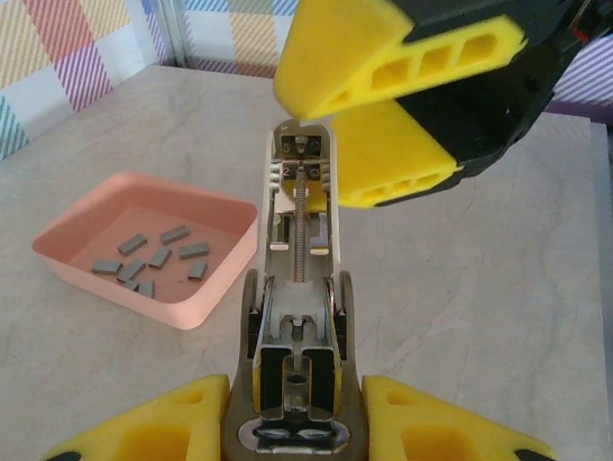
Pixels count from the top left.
Operator: I'd like to know the distance between point x=57, y=173 and point x=109, y=349. I need it in m. Return JSON.
Robot: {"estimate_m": 0.303}
Operator: What is the distance between the camera and the salmon-orange tray at x=182, y=304, in m? Return JSON.
Robot: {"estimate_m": 0.326}
Operator: Estimate the real-world distance between the stapler at x=299, y=247 and the salmon-orange tray at x=182, y=304. I need it in m. Return JSON.
Robot: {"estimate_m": 0.234}
Operator: Please determine how far apart point x=221, y=343 and point x=89, y=2 are. I need it in m. Return JSON.
Robot: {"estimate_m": 0.597}
Operator: Tell me the distance between the camera and the stapler at x=299, y=247. I need it in m. Return JSON.
Robot: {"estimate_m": 0.117}
Operator: Is point x=109, y=349 or is point x=226, y=173 the farther one from the camera? Return JSON.
Robot: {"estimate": "point x=226, y=173"}
